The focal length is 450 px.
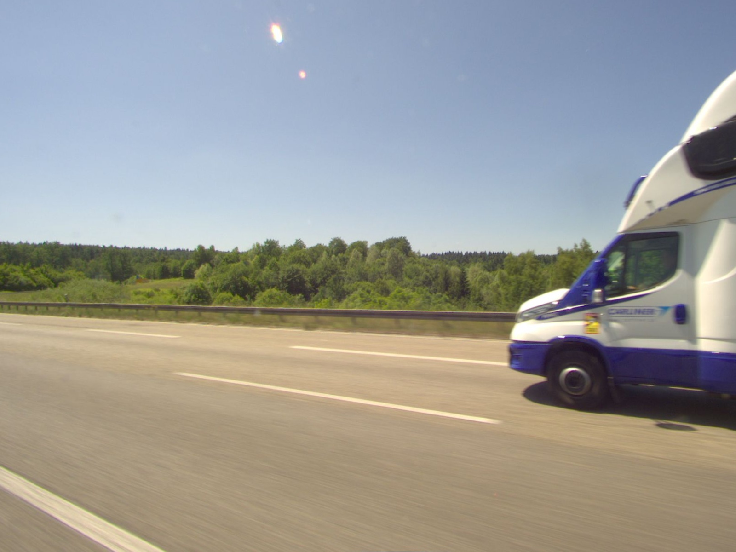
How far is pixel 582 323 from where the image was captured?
5.47 metres

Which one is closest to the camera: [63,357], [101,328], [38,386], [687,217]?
[687,217]

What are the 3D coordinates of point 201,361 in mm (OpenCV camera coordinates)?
(-3498, 1750, 9770)

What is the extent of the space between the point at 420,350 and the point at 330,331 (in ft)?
21.8

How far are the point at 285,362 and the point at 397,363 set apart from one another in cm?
231

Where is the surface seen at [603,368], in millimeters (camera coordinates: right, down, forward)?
(2942, 1107, 5432)

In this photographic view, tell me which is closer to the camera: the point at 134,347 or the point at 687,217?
the point at 687,217

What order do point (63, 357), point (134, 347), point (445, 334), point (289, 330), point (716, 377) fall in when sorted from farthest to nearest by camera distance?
point (289, 330), point (445, 334), point (134, 347), point (63, 357), point (716, 377)

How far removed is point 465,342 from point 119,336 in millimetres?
11258

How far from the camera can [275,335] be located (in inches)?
608

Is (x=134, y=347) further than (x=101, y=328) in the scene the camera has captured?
No

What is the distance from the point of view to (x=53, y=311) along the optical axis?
105 feet

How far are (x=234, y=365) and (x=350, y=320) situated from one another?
29.6 ft

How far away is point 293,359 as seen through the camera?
394 inches

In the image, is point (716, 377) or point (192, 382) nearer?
point (716, 377)

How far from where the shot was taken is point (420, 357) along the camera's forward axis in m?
10.0

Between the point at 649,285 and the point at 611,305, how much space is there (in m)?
0.48

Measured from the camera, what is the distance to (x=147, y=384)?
7403mm

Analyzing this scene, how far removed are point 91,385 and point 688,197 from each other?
8913 millimetres

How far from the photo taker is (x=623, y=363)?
5.06 m

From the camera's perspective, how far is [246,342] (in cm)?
1340

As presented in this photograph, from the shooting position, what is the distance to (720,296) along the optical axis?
4.62 meters

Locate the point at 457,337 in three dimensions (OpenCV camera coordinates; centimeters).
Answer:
(293, 192, 1446)
